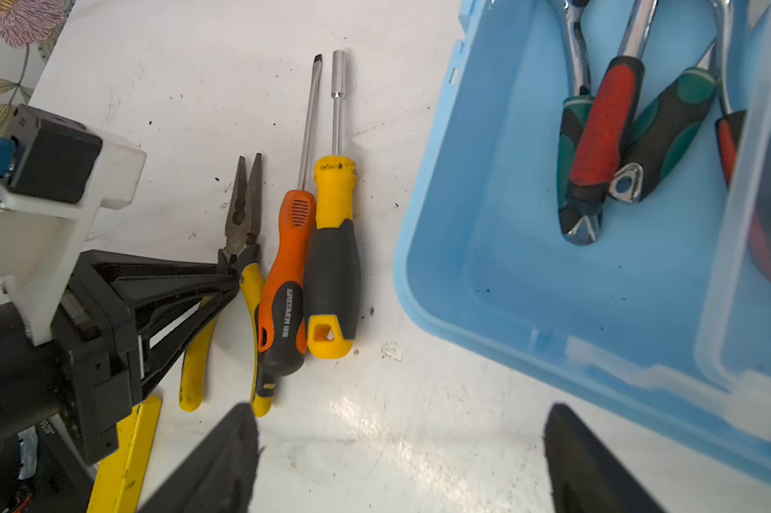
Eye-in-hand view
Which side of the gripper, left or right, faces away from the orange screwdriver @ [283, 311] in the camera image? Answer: Right
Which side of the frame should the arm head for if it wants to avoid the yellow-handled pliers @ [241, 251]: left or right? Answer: Right
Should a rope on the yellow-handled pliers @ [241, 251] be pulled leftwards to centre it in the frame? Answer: No
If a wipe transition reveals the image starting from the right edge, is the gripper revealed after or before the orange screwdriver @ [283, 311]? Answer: Before
